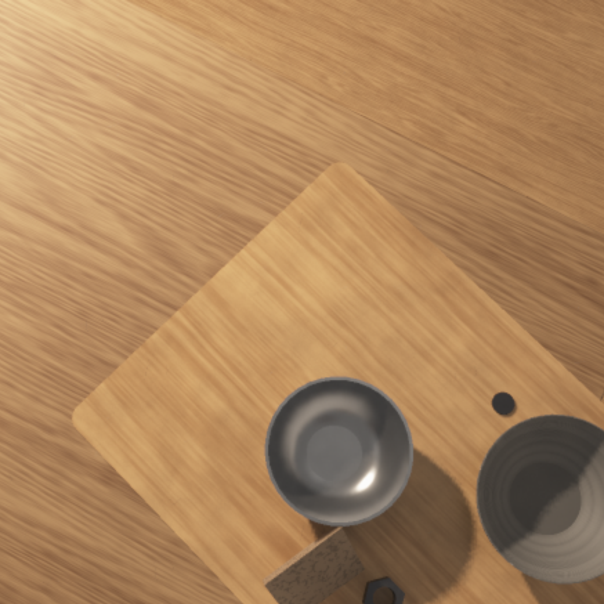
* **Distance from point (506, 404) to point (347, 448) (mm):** 153
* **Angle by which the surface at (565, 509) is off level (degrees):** 0
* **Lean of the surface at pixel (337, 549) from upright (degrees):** 35
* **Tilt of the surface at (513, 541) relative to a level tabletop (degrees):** 36
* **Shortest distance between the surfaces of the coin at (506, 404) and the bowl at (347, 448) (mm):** 98
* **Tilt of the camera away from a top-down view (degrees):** 14
